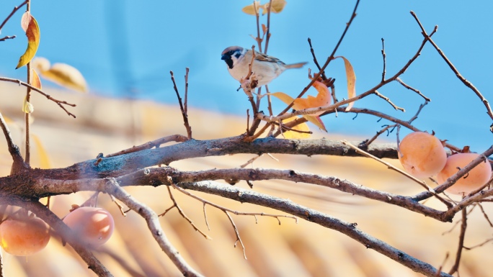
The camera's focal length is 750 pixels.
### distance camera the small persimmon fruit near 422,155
97.7 cm from the camera.

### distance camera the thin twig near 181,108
101.4 cm from the camera.

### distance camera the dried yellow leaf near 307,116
95.0 cm from the camera.

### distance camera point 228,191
98.9 cm from the camera.

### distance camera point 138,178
92.8 cm from the camera.

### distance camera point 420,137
98.9 cm from the camera.

